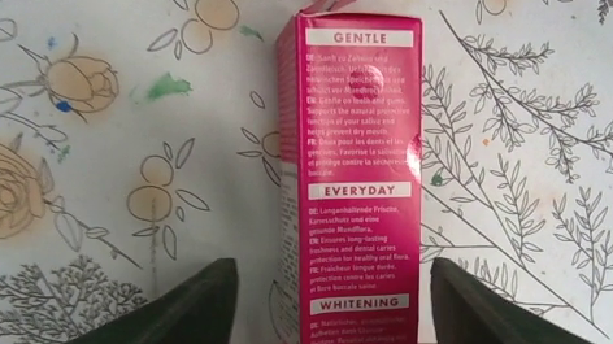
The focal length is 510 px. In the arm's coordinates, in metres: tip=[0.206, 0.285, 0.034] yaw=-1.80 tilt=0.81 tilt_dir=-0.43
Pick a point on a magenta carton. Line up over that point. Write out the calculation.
Magenta carton: at (350, 66)
Where the gripper would land: (332, 271)
Offset right in the image ≈ 0.001 m
Offset up in the image ≈ 0.055 m
Image right, in the arm's axes = (cos(yaw), sin(yaw)) = (cos(-1.80), sin(-1.80)) = (-0.227, -0.974)
Image up, in the arm's axes = (-sin(yaw), cos(yaw)) = (0.974, -0.227)
Move = offset right · image right + offset up · image up = 0.001 · (-0.227, -0.974) + 0.055 · (0.974, -0.227) = (0.053, -0.013) m
New position = tip + move = (0.206, 0.285) + (0.053, -0.013) = (0.259, 0.272) m
Length of the move = √(0.053² + (-0.013)²) = 0.055 m
Lined up before the move (within 0.02 m)? 0.055 ≥ 0.02, so no
